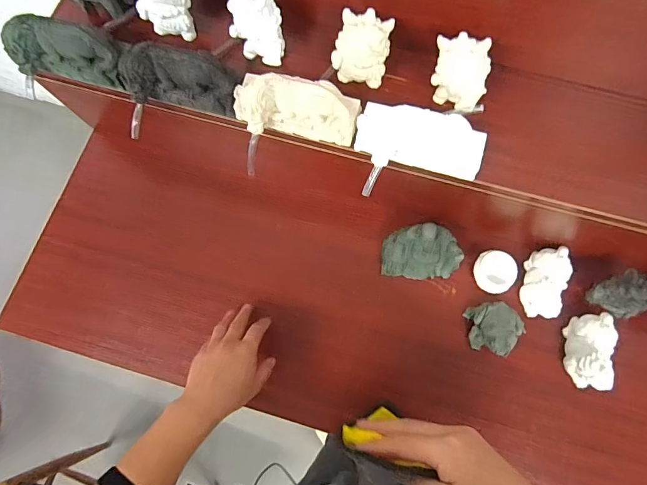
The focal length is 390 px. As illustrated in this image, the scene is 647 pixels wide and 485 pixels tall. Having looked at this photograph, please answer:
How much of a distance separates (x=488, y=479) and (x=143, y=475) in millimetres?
374

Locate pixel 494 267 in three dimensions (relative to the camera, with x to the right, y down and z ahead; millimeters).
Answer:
(293, 43, 661)

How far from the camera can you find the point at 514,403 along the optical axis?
2.101 feet

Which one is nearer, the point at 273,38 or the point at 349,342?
the point at 273,38

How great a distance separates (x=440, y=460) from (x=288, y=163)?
0.581 meters

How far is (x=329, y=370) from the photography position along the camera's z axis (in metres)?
0.684

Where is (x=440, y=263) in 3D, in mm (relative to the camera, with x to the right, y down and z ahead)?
(204, 36, 678)

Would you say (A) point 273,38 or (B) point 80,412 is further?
(B) point 80,412

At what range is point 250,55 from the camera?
0.598 m

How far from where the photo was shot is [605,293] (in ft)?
2.029

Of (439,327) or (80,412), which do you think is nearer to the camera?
(439,327)

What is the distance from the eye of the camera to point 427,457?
352 millimetres

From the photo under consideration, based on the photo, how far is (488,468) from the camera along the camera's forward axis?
33.7cm

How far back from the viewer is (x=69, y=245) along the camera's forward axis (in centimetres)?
73.8

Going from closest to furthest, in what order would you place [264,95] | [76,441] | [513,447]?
1. [264,95]
2. [513,447]
3. [76,441]

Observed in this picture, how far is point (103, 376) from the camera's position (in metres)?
1.731

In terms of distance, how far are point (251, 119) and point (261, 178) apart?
10.46 inches

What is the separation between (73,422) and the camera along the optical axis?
172.0 cm

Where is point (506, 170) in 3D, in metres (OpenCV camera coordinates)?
(0.267, -0.105, 0.563)

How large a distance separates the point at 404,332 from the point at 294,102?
0.414 meters

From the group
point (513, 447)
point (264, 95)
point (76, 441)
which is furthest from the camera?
point (76, 441)

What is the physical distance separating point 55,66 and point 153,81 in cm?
15.9

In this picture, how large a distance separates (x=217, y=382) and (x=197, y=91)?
39.9 centimetres
